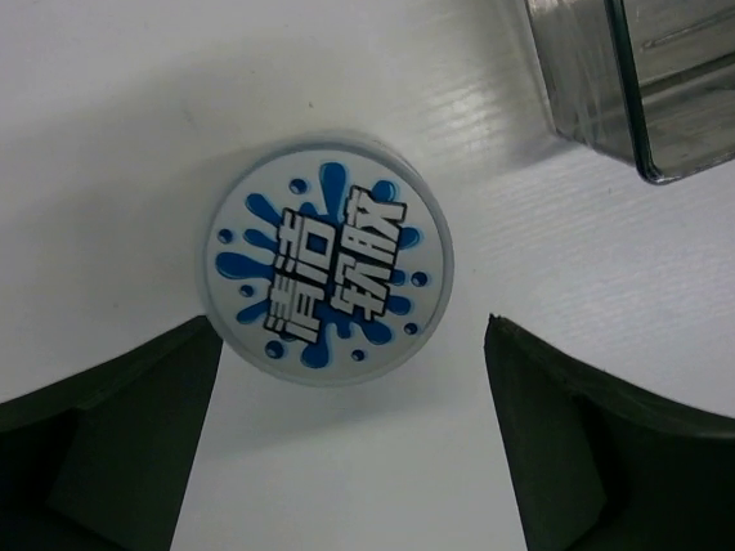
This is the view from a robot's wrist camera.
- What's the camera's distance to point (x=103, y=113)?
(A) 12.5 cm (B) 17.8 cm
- (B)
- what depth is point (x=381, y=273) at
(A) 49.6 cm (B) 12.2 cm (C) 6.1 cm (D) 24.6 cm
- (B)
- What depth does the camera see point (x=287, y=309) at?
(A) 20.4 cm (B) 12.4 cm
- (B)
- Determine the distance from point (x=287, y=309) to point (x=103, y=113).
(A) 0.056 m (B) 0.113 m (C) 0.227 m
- (B)
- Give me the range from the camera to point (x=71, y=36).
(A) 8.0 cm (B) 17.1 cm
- (B)
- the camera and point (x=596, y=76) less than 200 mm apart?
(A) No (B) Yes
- (B)
